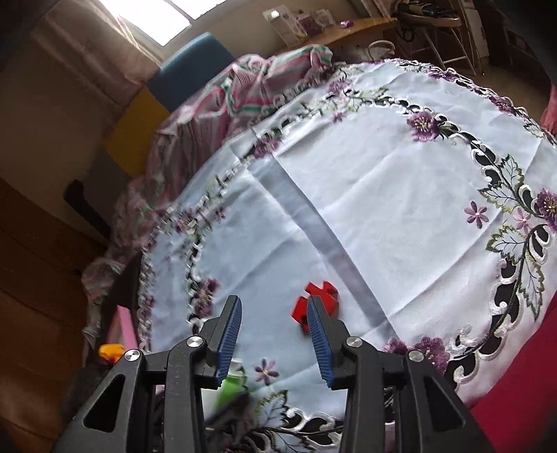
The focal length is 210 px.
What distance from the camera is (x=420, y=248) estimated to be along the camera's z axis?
16.1 centimetres

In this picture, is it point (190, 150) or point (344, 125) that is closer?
point (344, 125)

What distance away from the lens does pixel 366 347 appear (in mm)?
75

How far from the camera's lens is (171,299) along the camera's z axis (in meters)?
0.344

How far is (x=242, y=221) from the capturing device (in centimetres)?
32.4

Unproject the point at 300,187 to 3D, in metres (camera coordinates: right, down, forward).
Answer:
(0.037, -0.075, 0.280)

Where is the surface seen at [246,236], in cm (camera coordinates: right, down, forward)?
(-3.9, -1.0, 30.5)

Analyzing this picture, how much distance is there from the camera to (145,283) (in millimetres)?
428

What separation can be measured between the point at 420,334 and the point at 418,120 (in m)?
0.272

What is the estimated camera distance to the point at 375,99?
27.6 centimetres

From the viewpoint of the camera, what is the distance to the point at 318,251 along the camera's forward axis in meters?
0.226

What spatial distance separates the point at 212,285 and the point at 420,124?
14.88 inches

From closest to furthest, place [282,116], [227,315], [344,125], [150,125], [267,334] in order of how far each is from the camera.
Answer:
[227,315]
[267,334]
[344,125]
[282,116]
[150,125]

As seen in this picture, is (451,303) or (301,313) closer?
(451,303)

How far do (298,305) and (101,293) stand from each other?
0.881 metres

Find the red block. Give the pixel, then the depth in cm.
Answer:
(329,299), 18.0 cm

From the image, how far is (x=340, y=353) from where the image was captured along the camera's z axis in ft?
0.243

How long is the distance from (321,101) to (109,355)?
726 mm
